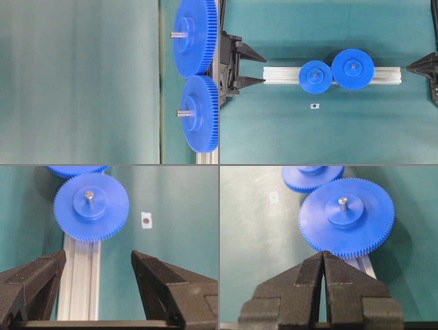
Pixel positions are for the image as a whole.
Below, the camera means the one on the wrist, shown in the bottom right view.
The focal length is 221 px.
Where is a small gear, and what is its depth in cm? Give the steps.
Pixel: (312, 178)
Edge pixels: (283, 179), (334, 179)
Size in the image = 334 - 283 = 51 px
Real size: about 9.6 cm
Distance from the camera = focal length * real size / size in the image = 221 * 9.6 / 51 = 41.6 cm
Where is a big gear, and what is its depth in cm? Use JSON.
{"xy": [347, 217], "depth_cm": 32.7}
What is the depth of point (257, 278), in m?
0.374
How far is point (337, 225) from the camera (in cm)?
32.8
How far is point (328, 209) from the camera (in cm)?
34.1
